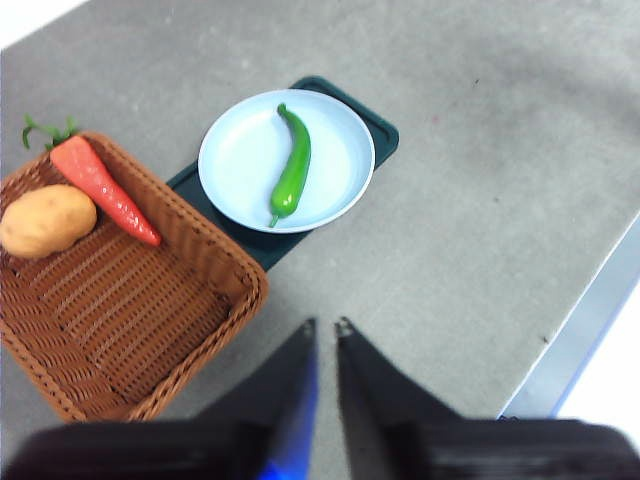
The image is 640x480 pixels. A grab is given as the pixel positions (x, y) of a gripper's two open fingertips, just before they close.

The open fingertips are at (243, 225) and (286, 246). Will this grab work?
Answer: No

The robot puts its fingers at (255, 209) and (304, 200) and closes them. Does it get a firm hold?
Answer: No

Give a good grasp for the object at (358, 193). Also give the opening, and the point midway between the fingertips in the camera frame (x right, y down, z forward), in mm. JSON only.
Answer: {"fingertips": [[278, 163], [320, 157]], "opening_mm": 50, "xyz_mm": [-34, -96, 542]}

